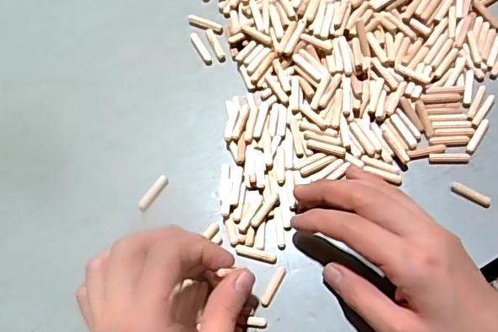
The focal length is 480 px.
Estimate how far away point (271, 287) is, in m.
0.33
